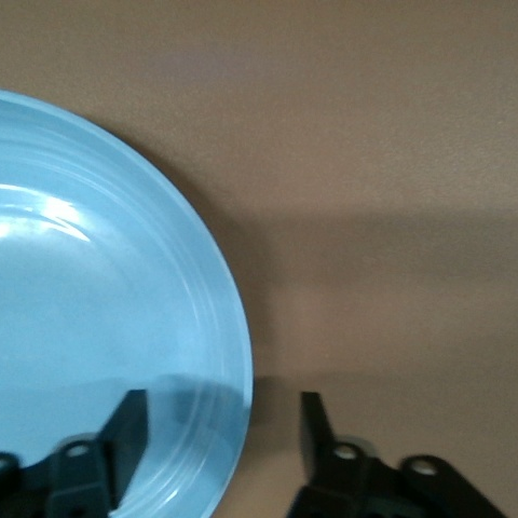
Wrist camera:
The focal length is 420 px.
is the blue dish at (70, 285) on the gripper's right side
No
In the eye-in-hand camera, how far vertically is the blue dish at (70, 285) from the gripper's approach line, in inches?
Up by 2.0 in
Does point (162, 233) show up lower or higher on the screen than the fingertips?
Higher
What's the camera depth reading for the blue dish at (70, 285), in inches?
Roughly 6.3 in
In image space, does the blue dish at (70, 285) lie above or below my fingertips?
Above
